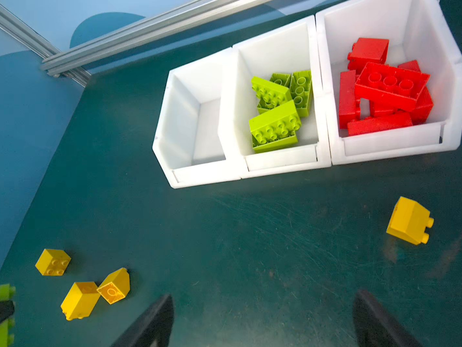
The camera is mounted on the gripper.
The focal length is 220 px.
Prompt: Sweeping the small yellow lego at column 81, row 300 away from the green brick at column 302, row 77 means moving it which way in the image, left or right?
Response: Left.

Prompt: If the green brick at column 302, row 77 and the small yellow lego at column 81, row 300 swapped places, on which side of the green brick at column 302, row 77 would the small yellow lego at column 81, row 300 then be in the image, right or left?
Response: Right.

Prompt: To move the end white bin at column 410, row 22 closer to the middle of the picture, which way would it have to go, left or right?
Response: Left.

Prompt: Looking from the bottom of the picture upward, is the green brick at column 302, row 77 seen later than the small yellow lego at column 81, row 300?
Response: Yes.

